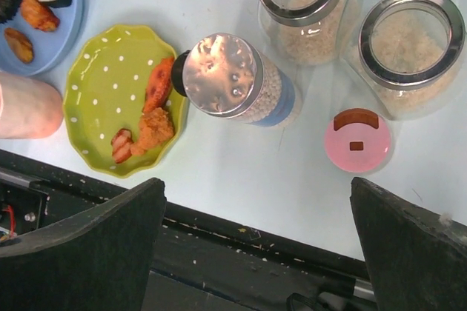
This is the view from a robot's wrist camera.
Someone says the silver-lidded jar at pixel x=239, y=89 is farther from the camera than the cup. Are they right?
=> no
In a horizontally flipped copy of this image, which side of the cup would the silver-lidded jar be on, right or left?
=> left
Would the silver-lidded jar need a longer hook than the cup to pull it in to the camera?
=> no
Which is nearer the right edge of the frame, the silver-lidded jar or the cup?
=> the silver-lidded jar
